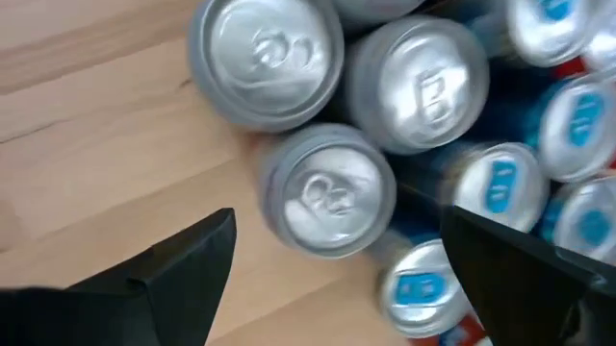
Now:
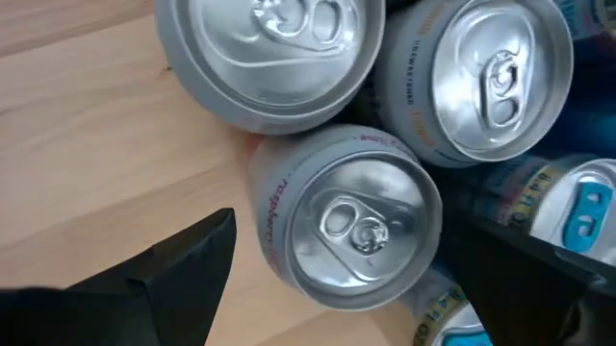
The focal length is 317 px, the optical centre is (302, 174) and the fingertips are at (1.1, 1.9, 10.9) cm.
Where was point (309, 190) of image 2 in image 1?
[293, 171]
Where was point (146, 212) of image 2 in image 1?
[166, 203]
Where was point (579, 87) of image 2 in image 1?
[496, 90]
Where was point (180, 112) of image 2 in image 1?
[194, 119]
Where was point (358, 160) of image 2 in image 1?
[328, 148]
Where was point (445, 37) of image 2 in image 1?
[387, 59]
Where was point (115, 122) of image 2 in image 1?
[142, 128]
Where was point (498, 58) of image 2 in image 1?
[429, 72]
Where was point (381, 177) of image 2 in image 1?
[345, 159]
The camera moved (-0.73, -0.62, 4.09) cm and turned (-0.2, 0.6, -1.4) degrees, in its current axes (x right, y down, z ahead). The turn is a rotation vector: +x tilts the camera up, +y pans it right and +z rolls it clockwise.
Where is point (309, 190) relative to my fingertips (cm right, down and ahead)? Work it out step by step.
Match in image 1: (293, 171)
Lens distortion: small
Corrected for the turn = (293, 171) rotated by (0.2, -0.6, 1.4) degrees = (290, 170)
Shift in y = 170 - 190 = -20 px
Pixels from centre = 170 - 174 = -4 px
Depth = (focal length * move down - pixels from centre * move ahead) / shift = (317 * (-0.62) - (-4) * 4.09) / (-20) = (-196.54 - (-16.36)) / (-20) = -180.18 / (-20) = 9.0 cm
Right of the camera = (x - centre x) * depth / focal length = (309 - 302) * 9.0 / 317 = 0.2 cm
Down from the camera = (y - centre y) * depth / focal length = (190 - 174) * 9.0 / 317 = 0.5 cm
Offset = (right, down, depth) - fingertips = (0.2, 0.5, 9.0) - (1.1, 1.9, 10.9) = (-0.9, -1.4, -1.9) cm
Between the fingers? no
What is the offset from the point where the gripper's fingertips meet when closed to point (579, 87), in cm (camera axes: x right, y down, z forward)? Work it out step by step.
Match in image 1: (496, 90)
Lens distortion: small
Corrected for the turn = (496, 90) rotated by (0.2, -0.6, 1.4) degrees = (494, 94)
Shift in x = 494 - 579 = -85 px
Pixels from centre = 494 - 302 = 192 px
Depth = (focal length * move right - pixels from centre * move ahead) / shift = (317 * (-0.73) - 192 * 4.09) / (-85) = (-231.41 - 785.28) / (-85) = -1016.69 / (-85) = 12.0 cm
Right of the camera ≈ 10.7 cm
Down from the camera ≈ -3.3 cm
Offset = (right, down, depth) - fingertips = (10.7, -3.3, 12.0) - (1.1, 1.9, 10.9) = (9.6, -5.2, 1.1) cm
Between the fingers? no
